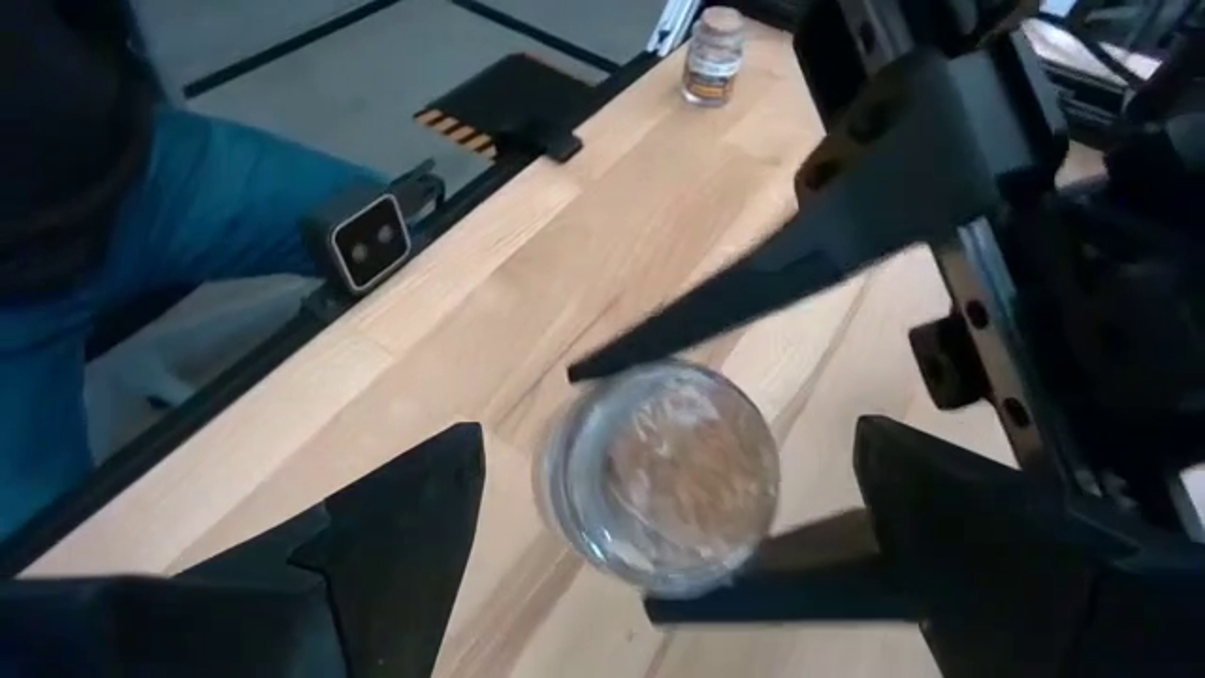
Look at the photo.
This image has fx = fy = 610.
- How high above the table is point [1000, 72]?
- 8.6 inches
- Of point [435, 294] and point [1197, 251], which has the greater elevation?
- Point [1197, 251]
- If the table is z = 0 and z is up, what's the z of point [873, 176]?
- 8.0 inches
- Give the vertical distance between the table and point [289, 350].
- 0.0 inches
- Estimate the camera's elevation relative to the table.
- 10.6 inches
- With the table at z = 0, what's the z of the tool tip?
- 6.7 inches
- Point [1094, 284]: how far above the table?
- 7.8 inches
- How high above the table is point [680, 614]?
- 5.9 inches
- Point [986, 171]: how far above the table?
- 8.3 inches
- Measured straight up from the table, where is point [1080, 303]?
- 7.6 inches
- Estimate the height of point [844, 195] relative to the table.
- 7.8 inches
